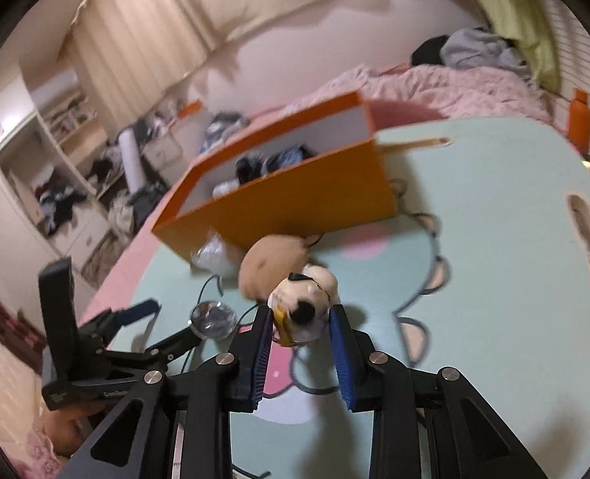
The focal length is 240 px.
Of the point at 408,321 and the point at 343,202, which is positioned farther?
the point at 343,202

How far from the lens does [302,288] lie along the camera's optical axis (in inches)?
4.48

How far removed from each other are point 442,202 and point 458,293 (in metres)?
0.075

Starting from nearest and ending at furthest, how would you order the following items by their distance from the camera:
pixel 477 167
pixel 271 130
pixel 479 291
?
1. pixel 479 291
2. pixel 477 167
3. pixel 271 130

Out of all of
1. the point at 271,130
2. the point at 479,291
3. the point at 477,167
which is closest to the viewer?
the point at 479,291

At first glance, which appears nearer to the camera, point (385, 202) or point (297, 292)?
point (297, 292)

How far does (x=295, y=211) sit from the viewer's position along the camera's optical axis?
0.191 metres

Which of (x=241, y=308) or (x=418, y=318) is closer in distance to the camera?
(x=418, y=318)

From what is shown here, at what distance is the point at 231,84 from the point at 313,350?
1411 millimetres

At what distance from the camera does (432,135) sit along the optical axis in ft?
0.689

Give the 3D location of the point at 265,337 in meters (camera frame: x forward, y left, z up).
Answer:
(0.090, 0.012, -0.038)

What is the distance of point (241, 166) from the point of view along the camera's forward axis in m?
0.250

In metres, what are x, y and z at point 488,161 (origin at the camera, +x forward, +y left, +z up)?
(0.156, -0.170, 0.074)

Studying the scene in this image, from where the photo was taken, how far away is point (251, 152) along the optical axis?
0.297 m

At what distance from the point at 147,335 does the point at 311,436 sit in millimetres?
234

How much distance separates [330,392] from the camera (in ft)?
0.406

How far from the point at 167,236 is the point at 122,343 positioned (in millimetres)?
187

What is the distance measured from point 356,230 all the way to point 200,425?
0.170 m

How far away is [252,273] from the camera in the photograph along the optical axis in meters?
0.165

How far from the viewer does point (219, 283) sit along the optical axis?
0.232 metres

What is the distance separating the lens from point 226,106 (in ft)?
3.927

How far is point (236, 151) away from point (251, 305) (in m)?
0.206

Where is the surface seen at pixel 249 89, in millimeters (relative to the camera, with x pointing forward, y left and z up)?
(1165, 254, 853)
